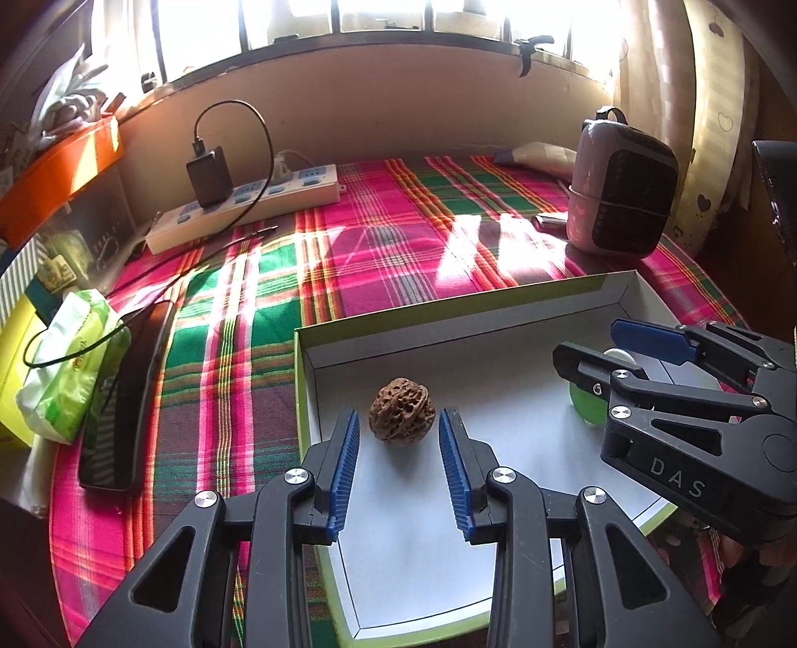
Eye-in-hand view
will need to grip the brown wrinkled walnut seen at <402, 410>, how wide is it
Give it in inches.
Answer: about 1.1 inches
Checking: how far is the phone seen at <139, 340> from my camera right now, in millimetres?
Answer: about 186 millimetres
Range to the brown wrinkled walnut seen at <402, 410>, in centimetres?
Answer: about 12.9 centimetres
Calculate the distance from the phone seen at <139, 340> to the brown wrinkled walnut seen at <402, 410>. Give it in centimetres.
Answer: about 22.3 centimetres
